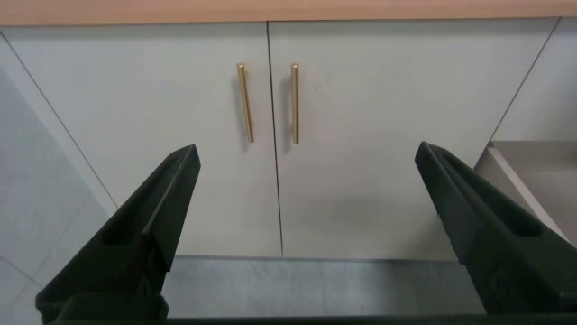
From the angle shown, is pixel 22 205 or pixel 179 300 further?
pixel 179 300

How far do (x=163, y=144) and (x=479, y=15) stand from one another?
564 mm

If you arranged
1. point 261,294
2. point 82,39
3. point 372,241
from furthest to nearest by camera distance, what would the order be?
point 261,294 → point 372,241 → point 82,39

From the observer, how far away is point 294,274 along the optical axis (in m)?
0.98

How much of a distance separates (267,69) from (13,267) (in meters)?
0.57

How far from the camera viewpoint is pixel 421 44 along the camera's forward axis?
1.425 feet

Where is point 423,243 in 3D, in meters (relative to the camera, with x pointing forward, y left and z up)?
(0.823, -0.381, -0.213)

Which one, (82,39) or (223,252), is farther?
(223,252)

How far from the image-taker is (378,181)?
2.127 ft

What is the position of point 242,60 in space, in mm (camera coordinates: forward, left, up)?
(457, 71, 167)

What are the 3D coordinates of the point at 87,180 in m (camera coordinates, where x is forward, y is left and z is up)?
(0.660, 0.453, -0.029)

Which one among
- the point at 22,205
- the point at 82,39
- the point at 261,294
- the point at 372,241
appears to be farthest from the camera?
the point at 261,294

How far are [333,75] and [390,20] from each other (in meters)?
0.11

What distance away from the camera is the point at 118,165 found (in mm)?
626

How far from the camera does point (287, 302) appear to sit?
3.020 feet

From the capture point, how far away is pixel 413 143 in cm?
56.9

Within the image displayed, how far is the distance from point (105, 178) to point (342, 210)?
55.4 centimetres

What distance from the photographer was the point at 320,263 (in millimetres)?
1009

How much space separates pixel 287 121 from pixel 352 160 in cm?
16.5

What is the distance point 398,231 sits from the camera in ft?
2.57

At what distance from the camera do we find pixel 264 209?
2.386ft

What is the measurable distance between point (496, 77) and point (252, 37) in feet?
1.29

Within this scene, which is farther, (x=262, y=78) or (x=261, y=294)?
(x=261, y=294)
